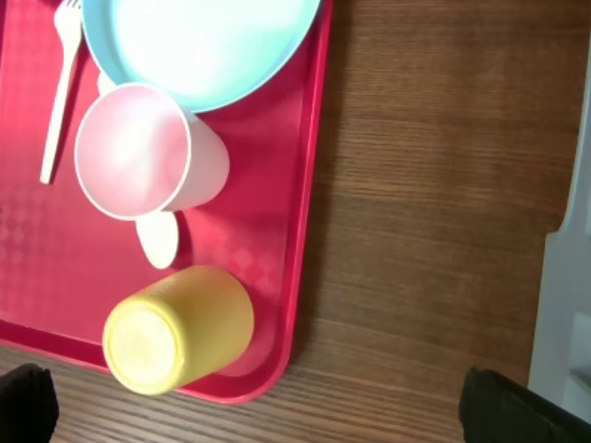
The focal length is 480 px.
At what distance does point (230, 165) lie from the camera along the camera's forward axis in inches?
13.29

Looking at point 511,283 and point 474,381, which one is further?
point 511,283

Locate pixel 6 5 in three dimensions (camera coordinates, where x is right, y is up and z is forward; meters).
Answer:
(-0.247, 0.185, 0.387)

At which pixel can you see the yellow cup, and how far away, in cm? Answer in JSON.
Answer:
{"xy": [177, 332], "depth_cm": 25.7}

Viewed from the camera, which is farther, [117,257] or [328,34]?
[117,257]

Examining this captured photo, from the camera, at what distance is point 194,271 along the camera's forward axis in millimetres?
325

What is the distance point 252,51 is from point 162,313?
18.7 centimetres

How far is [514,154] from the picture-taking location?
29.5cm

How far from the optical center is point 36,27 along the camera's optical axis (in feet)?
1.245

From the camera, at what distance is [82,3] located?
1.110ft

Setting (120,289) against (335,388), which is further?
(120,289)

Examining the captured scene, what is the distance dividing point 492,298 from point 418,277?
0.144 feet

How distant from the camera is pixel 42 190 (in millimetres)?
379

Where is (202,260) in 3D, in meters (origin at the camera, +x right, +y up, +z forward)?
(-0.068, -0.028, 0.344)

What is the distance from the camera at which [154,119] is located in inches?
11.58

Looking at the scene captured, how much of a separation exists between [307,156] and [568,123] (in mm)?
152

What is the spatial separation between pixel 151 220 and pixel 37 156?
0.414ft

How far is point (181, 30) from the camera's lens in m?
0.343
